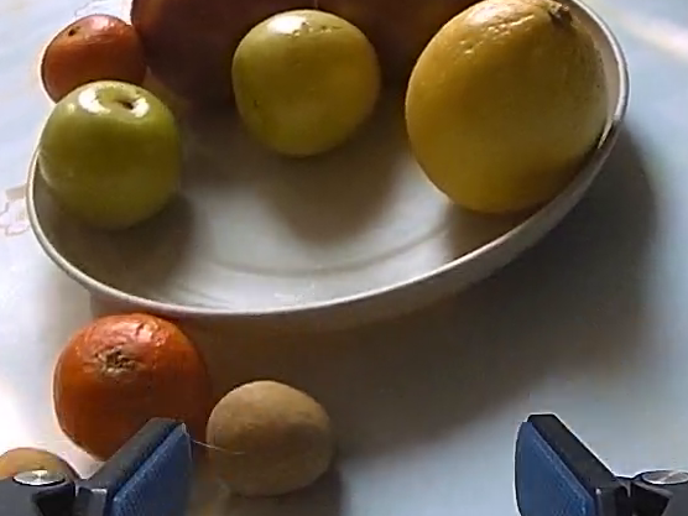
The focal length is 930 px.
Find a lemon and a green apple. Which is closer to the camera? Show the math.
Lemon: at (506, 93), depth ≈ 23.2 cm
Green apple: at (108, 154), depth ≈ 27.6 cm
Compare the depths: 23.2 < 27.6
Closer: lemon
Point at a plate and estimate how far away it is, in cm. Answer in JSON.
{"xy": [342, 238], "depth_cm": 27.7}
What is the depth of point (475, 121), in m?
0.236
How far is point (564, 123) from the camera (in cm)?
23.5
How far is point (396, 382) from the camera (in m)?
0.234
